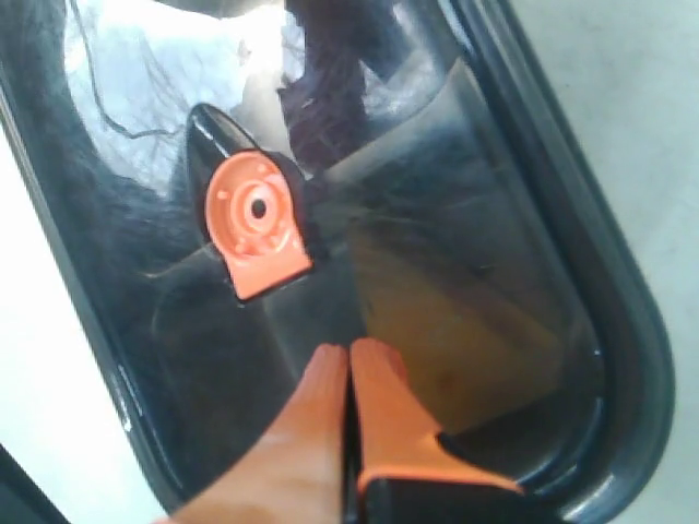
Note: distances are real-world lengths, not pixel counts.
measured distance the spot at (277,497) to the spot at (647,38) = 14.0 centimeters.
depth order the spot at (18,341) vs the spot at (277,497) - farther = The spot at (18,341).
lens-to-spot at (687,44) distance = 13.5 centimeters.
